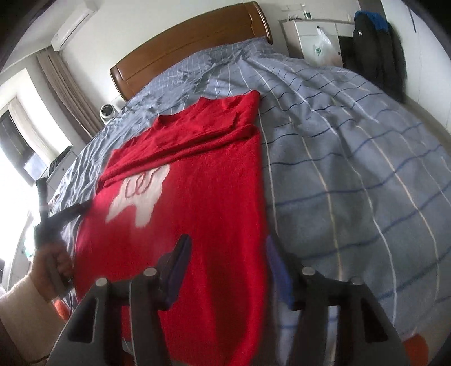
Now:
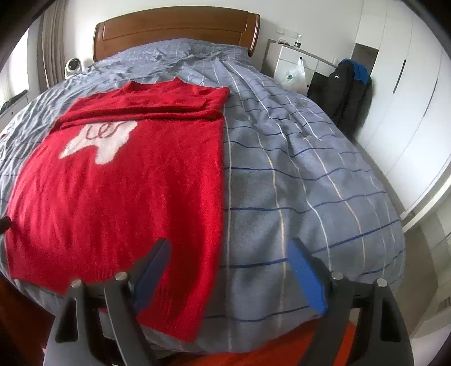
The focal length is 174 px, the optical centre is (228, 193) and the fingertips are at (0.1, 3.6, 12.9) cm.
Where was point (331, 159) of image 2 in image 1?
[395, 147]
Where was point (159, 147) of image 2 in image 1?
[193, 196]
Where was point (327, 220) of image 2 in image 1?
[398, 252]
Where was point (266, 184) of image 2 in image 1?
[321, 216]
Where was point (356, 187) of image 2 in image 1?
[430, 183]
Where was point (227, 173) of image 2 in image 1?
[271, 213]
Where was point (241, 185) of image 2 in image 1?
[290, 225]
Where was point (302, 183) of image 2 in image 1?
[367, 195]
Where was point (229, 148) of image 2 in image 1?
[270, 175]
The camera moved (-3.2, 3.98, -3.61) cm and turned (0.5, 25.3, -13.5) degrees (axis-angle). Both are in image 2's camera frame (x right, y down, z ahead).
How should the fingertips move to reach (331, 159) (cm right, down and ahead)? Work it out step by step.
In image 1: (395, 147)
Lens distortion: too large to triangulate
Depth ~ 22.6 cm
Right of the camera ~ 15.6 cm
Down from the camera ~ -5.2 cm
Offset = (right, down, depth) - fingertips = (15.6, -5.2, 22.6) - (0.1, 3.6, 12.9) = (15.5, -8.8, 9.7) cm
Between the fingers? no
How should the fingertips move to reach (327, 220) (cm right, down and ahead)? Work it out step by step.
In image 1: (398, 252)
Lens distortion: too large to triangulate
Depth ~ 15.5 cm
Right of the camera ~ 10.1 cm
Down from the camera ~ 2.8 cm
Offset = (right, down, depth) - fingertips = (10.1, 2.8, 15.5) - (0.1, 3.6, 12.9) = (10.0, -0.8, 2.6) cm
Between the fingers? no
